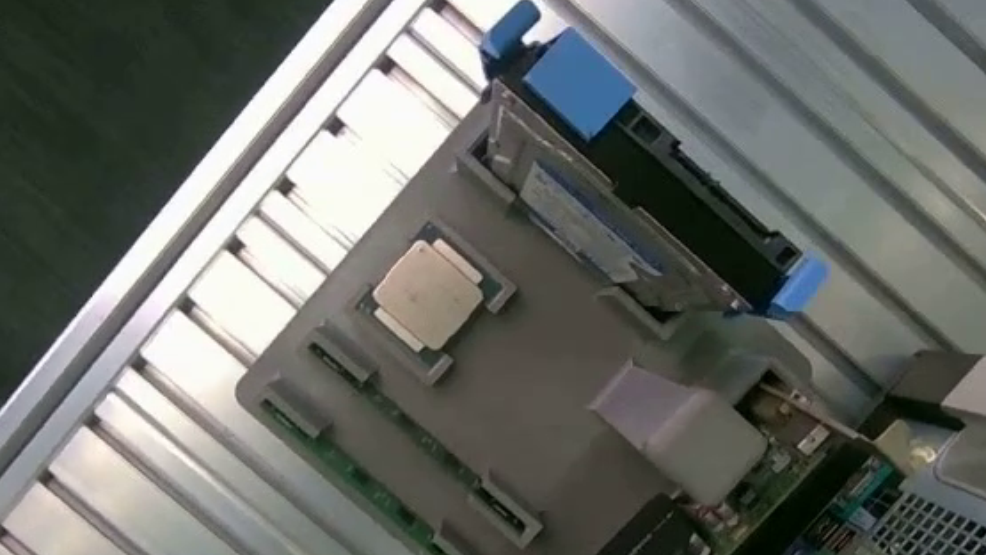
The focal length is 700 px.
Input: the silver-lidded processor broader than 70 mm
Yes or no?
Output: No.
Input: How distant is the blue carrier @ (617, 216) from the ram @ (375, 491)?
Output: 192 mm.
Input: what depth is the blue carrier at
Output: 220 mm.
